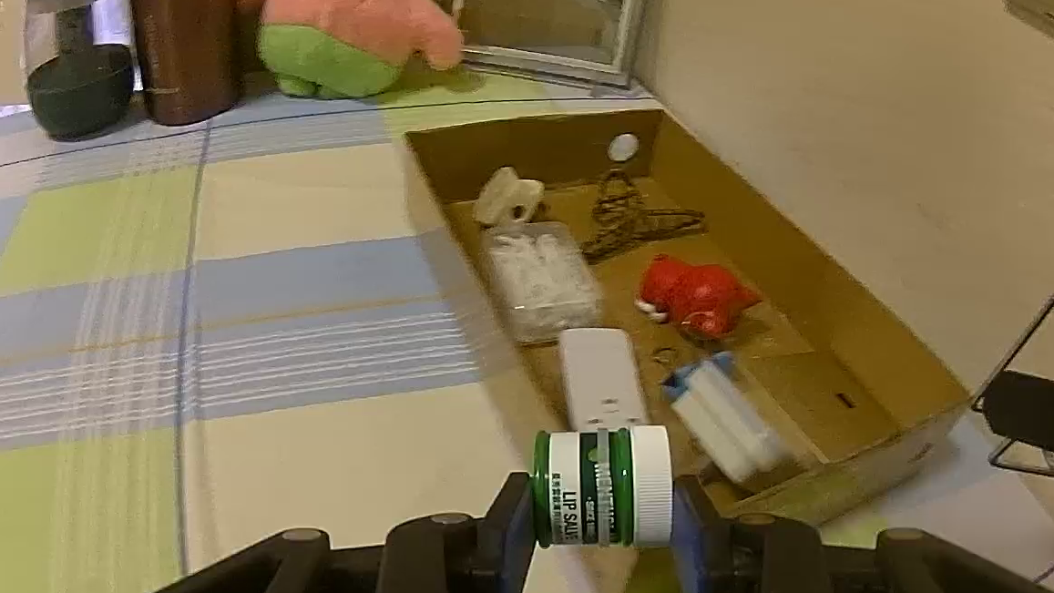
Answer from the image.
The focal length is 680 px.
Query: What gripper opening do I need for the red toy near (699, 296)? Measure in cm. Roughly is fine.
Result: 4
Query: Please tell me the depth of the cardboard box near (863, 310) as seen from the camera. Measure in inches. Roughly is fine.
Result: 15
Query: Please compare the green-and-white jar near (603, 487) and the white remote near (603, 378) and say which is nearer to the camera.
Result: green-and-white jar
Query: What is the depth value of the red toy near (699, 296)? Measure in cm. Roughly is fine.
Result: 40
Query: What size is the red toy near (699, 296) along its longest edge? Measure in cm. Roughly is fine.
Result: 7
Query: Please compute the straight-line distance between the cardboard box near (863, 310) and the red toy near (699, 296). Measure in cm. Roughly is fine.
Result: 10
